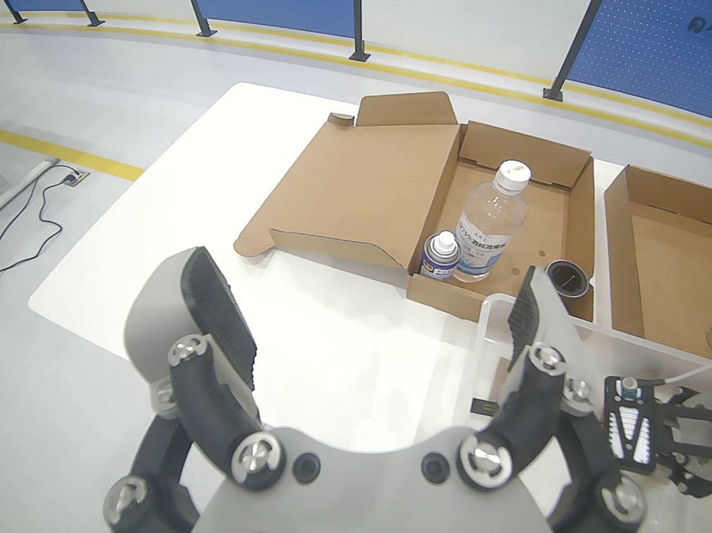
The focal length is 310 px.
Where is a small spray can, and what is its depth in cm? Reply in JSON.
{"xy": [441, 250], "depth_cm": 33.9}
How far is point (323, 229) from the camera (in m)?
0.440
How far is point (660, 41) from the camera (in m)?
1.671
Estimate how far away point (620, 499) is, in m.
0.060
